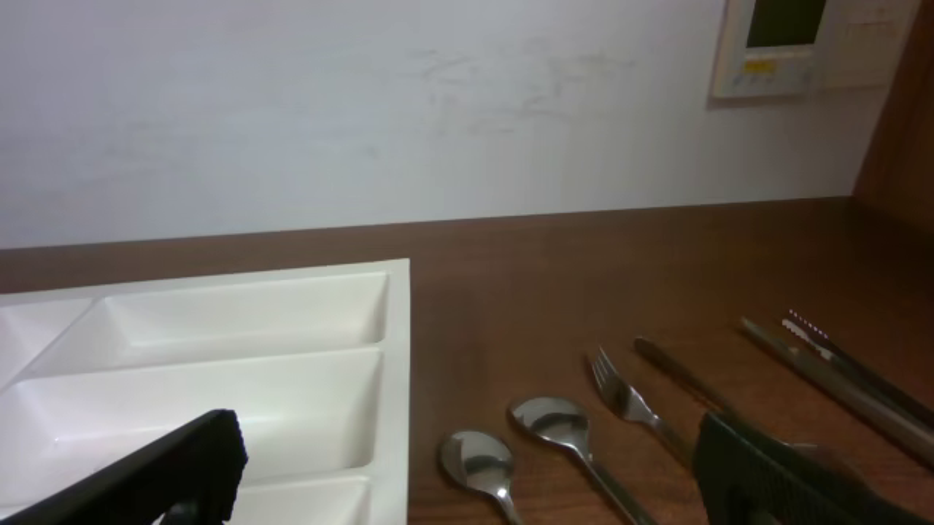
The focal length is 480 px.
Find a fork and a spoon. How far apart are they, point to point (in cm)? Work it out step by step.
Fork: pixel (623, 401), depth: about 32.7 cm
Spoon: pixel (475, 457), depth: about 29.4 cm
Gap across the image: about 10.7 cm
Depth gap = 32.7 - 29.4 = 3.3 cm
Straight-line distance = sqrt(gap across the image^2 + depth gap^2) = sqrt(10.7^2 + 3.3^2) = 11.2 cm
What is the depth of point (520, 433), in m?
0.312
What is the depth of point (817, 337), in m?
0.379
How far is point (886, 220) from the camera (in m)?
0.566
